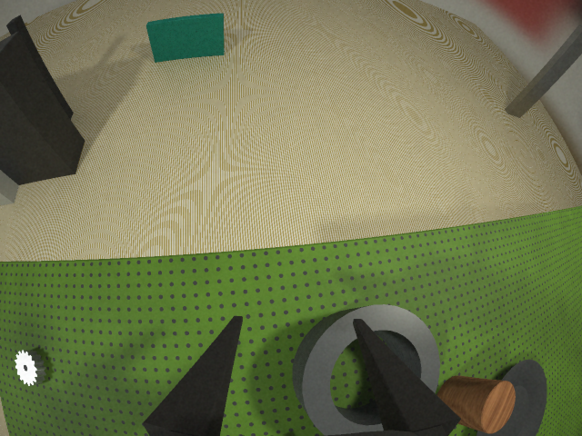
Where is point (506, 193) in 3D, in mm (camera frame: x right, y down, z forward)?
(1637, -183, 1555)

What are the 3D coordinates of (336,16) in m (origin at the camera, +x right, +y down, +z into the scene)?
(0.457, -2.046, 2.134)

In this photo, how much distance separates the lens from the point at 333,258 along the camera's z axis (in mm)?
243

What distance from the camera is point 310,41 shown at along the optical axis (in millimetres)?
1847

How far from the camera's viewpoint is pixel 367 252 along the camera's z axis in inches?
9.84

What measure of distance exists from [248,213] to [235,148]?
37.9 cm

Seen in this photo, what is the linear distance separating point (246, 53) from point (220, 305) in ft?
6.447

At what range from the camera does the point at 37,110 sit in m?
0.750

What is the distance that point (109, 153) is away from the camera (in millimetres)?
1221

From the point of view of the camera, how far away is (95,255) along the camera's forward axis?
1.015 m

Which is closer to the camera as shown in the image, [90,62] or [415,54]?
[90,62]

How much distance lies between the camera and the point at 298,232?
1209mm

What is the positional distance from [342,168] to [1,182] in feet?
6.689

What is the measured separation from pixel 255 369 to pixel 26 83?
139.6cm

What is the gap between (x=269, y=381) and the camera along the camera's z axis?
0.635 feet

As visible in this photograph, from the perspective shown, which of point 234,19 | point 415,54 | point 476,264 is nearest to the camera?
point 476,264

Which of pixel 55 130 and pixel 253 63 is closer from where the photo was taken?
pixel 55 130
